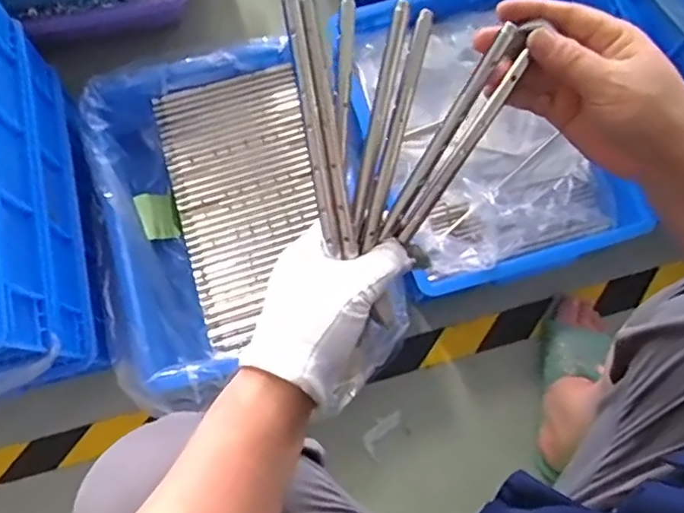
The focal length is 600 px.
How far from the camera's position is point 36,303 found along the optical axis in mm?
577

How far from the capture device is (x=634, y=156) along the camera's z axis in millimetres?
333

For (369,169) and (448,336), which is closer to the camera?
(369,169)

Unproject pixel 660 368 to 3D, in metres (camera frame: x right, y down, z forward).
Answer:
(0.230, 0.081, 0.447)

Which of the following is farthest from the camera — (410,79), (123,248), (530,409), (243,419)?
(530,409)

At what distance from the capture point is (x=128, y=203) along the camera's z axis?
0.758 metres

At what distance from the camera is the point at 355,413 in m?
0.773

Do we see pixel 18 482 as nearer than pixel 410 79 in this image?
No

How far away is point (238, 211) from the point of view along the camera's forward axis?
0.765 m

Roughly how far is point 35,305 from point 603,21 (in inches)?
21.28

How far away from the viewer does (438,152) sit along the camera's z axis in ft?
1.114

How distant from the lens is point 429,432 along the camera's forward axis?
772 millimetres

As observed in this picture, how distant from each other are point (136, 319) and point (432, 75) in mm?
514

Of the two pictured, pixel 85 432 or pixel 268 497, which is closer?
pixel 268 497

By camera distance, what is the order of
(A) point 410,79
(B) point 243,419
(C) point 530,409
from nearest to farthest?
1. (B) point 243,419
2. (A) point 410,79
3. (C) point 530,409

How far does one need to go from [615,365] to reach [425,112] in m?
0.464

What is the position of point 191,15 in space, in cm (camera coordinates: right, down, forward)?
(-25.0, -40.1, 95.9)

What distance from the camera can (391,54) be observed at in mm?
333

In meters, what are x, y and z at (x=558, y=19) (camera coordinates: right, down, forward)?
(0.120, -0.132, 0.329)

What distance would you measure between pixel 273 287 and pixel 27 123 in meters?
0.457

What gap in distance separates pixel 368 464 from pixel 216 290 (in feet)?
0.951

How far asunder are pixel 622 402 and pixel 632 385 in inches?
0.73

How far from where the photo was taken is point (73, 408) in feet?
2.754
